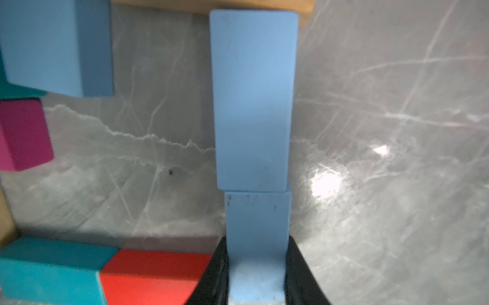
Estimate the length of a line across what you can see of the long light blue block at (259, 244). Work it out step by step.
Physical span ≈ 2.8 cm
Edges: (227, 246), (287, 244)
Span in the image = √((287 - 227)² + (246 - 244)²) = 60 px
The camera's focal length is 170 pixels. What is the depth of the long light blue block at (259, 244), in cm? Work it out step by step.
Depth = focal length · physical span / span in the image = 170 · 2.8 / 60 = 7.9 cm
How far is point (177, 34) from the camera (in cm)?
6.8
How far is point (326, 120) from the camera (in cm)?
7.5
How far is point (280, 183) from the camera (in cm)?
7.0
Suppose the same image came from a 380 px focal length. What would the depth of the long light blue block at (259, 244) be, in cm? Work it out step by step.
Depth = focal length · physical span / span in the image = 380 · 2.8 / 60 = 17.7 cm
